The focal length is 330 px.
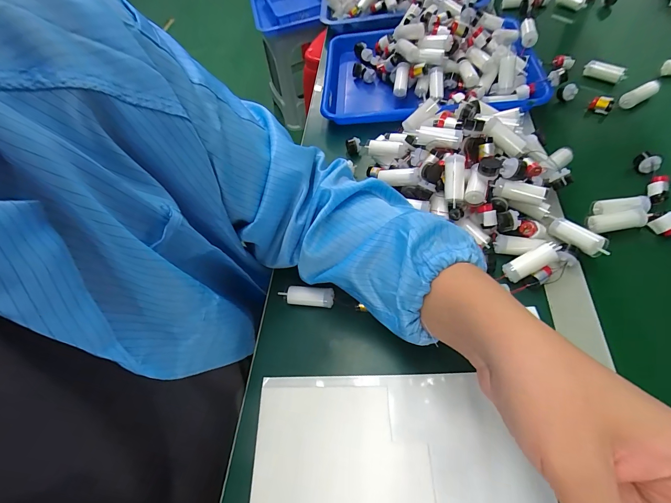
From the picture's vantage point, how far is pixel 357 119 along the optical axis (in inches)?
19.32

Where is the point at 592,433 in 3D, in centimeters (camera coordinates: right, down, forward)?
(11.7, 8.3, 14.8)

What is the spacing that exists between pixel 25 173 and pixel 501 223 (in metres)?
0.373

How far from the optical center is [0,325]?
142 mm

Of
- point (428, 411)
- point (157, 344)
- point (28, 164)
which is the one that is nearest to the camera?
point (28, 164)

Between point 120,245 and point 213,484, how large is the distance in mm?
297

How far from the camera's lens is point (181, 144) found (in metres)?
0.206

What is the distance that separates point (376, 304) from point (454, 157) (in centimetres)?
18.4

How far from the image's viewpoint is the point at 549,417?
6.13 inches

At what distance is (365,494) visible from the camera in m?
0.264

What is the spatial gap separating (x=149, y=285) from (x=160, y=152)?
0.269 ft

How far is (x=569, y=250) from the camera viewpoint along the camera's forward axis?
13.14 inches

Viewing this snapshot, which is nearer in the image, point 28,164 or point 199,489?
point 28,164

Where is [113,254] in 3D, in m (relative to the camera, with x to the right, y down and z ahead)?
(-0.123, 0.002, 0.180)

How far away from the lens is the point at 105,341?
178 mm

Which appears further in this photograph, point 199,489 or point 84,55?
point 199,489

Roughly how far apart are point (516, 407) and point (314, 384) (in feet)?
0.619

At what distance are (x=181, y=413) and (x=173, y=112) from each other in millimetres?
223

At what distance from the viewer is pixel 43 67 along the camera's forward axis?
0.152 meters

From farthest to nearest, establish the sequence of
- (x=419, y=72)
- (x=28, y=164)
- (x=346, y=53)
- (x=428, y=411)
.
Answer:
(x=346, y=53) > (x=419, y=72) > (x=428, y=411) > (x=28, y=164)

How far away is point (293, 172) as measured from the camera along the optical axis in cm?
27.3

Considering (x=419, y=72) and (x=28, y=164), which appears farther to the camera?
(x=419, y=72)

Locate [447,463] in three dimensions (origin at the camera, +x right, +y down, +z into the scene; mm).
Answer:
(93, 176, 270)
